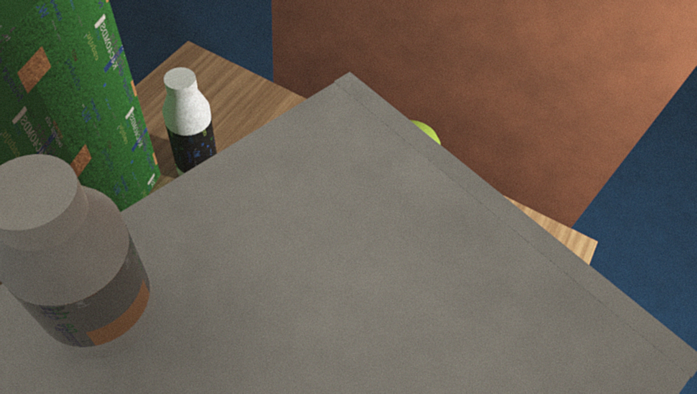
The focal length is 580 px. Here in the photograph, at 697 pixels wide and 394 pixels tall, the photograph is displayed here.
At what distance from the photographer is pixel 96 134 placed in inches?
20.19

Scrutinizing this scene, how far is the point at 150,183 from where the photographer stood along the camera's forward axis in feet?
2.13

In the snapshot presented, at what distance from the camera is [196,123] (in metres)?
0.59

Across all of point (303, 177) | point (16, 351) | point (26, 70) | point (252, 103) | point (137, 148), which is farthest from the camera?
point (252, 103)

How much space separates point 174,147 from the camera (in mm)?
623

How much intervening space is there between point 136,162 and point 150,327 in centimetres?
37.3

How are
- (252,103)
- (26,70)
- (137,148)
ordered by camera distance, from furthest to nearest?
1. (252,103)
2. (137,148)
3. (26,70)

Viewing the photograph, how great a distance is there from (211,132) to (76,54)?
0.621 ft

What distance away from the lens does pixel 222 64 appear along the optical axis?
2.555 feet

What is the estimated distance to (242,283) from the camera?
280 mm

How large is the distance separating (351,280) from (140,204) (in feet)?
0.38

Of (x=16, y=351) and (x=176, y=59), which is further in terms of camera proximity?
(x=176, y=59)

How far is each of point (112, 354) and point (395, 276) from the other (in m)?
0.13

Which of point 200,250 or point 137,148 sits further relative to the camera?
point 137,148

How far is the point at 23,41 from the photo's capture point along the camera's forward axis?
392mm

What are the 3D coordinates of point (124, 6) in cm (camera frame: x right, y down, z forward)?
(-80.5, -68.4, 209.9)

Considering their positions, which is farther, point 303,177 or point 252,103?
point 252,103

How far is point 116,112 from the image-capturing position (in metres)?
0.54

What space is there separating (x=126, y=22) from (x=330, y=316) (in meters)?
2.05

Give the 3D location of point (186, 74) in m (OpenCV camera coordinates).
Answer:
(-0.157, -0.120, 0.569)

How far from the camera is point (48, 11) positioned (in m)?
0.41

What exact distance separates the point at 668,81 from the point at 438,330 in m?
0.61

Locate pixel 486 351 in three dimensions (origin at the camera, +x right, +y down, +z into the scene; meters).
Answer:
(0.064, 0.072, 0.272)
